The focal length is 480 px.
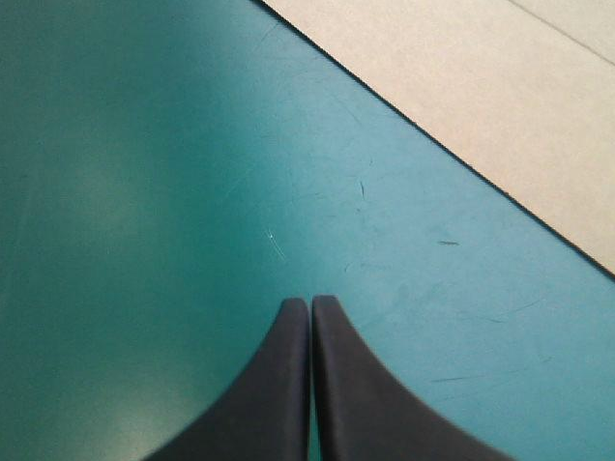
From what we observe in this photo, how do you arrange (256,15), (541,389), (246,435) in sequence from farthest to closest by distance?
(256,15), (541,389), (246,435)

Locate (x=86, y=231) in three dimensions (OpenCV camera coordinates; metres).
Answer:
(-0.120, 0.000, 0.260)

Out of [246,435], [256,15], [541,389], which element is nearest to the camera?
[246,435]

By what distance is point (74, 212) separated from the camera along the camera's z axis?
264 mm

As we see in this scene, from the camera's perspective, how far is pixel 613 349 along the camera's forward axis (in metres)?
0.22

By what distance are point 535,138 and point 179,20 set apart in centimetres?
22.4

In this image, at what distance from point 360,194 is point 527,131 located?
0.10 meters

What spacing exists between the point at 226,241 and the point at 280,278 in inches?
1.41

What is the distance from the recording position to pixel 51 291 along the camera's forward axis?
0.25 metres

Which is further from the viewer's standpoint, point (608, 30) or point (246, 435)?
point (608, 30)

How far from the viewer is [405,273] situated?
239mm

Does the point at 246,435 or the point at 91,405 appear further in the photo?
the point at 91,405

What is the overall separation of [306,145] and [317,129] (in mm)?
12

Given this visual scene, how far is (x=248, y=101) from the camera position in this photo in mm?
278

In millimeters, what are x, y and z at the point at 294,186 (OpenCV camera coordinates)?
(-7, -24, 259)

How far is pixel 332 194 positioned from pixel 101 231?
4.97 inches

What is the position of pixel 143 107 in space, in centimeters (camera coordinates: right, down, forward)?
(-9.8, -7.3, 28.3)

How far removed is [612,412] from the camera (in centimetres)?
21.4

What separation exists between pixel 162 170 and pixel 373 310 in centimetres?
13.9

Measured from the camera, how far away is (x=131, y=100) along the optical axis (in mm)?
285

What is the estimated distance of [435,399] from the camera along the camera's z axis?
0.22 m

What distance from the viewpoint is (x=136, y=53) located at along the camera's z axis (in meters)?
0.30

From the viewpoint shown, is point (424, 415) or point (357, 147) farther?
point (357, 147)
